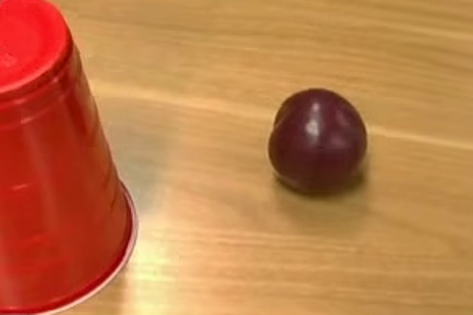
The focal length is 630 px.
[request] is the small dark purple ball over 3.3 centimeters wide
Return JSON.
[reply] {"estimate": true}
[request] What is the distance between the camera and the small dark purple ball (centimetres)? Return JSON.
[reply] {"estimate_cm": 30.5}
